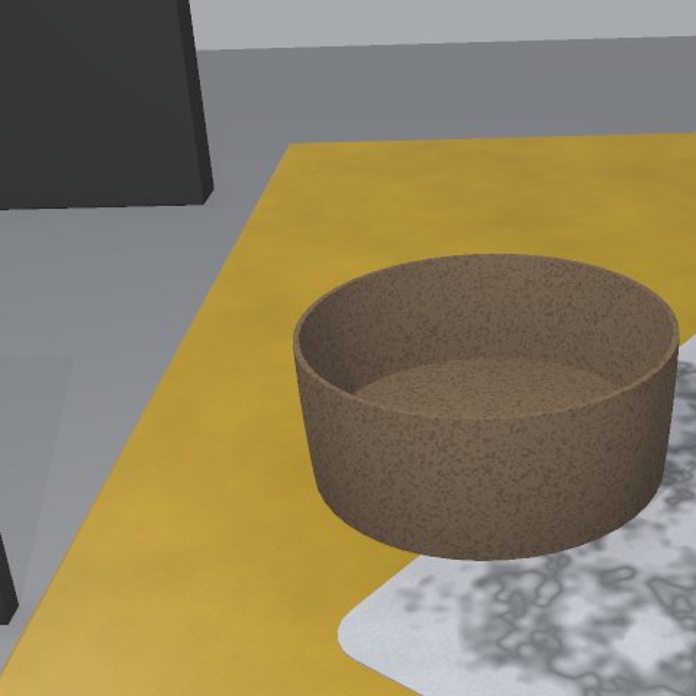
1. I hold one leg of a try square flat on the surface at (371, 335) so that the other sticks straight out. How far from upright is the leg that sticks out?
87°.
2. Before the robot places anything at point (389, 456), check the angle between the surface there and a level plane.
88°.
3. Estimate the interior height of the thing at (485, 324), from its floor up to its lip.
1.6 inches.
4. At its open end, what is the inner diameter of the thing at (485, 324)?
4.5 inches.
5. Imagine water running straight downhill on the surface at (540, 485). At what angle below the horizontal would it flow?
87°.
